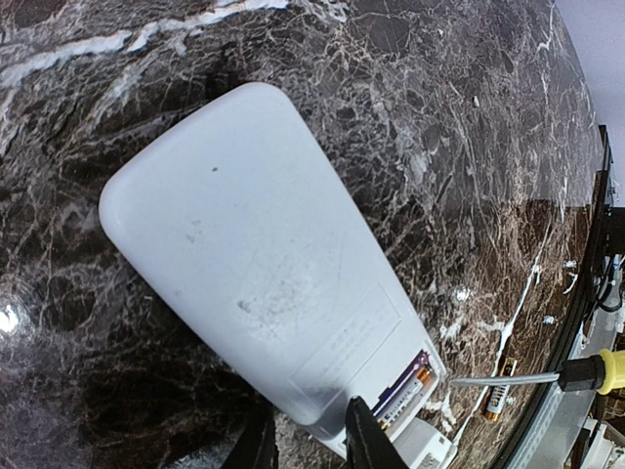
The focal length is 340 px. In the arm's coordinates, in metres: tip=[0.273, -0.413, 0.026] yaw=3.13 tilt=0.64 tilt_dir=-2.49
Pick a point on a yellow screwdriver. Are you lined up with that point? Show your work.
Yellow screwdriver: at (573, 370)
Spot straight below the gripper: (312, 413)
Offset right in the image ≈ 0.090 m
Offset up in the image ≈ -0.001 m
Image right, in the arm's axes = (cos(yaw), sin(yaw)) = (cos(3.13), sin(3.13)) = (-1.000, 0.012)
Image up, in the arm's axes = (-sin(yaw), cos(yaw)) = (-0.012, -1.000)
Move = offset right * image right + offset up * image up = 0.090 * (-1.000, 0.012) + (-0.001) * (-0.012, -1.000) = (-0.090, 0.002) m
New position = tip + move = (0.273, -0.413) + (-0.090, 0.002) = (0.183, -0.411) m
Distance to move = sqrt((-0.090)^2 + 0.002^2) = 0.090 m
Lined up (within 0.02 m)? 0.090 >= 0.02, so no
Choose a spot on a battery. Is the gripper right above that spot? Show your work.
Battery: at (500, 400)
Spot straight below the gripper: (312, 413)
Offset right in the image ≈ 0.144 m
Offset up in the image ≈ -0.056 m (measured parallel to the ground, though from here the point appears above the landing spot)
Image right, in the arm's axes = (cos(yaw), sin(yaw)) = (cos(3.13), sin(3.13)) = (-1.000, 0.012)
Image up, in the arm's axes = (-sin(yaw), cos(yaw)) = (-0.012, -1.000)
Move = offset right * image right + offset up * image up = 0.144 * (-1.000, 0.012) + (-0.056) * (-0.012, -1.000) = (-0.143, 0.058) m
New position = tip + move = (0.273, -0.413) + (-0.143, 0.058) = (0.130, -0.355) m
Distance to move = sqrt((-0.143)^2 + 0.058^2) = 0.154 m
Lined up (within 0.02 m)? 0.154 >= 0.02, so no
